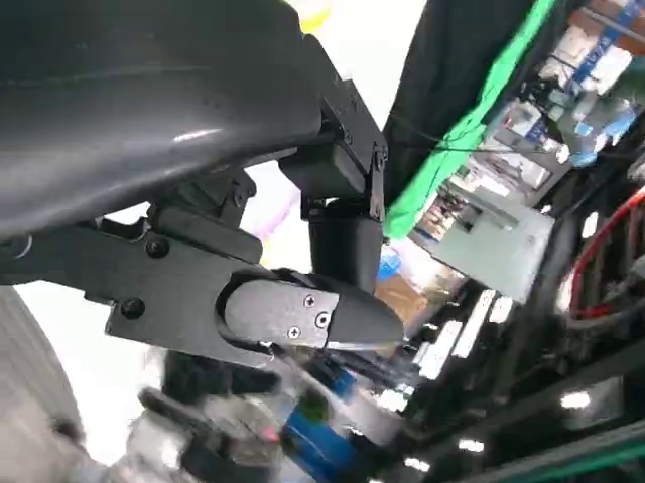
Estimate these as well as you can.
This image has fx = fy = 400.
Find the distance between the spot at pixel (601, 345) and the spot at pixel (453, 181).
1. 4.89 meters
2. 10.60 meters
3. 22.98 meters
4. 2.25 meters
4
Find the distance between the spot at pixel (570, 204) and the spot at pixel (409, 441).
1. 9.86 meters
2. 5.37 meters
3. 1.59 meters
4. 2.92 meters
4
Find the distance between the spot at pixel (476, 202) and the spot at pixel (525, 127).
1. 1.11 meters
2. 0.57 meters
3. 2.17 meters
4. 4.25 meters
3
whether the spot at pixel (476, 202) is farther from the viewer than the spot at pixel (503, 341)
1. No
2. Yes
1
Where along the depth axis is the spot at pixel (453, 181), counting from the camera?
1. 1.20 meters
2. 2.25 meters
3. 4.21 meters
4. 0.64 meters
1
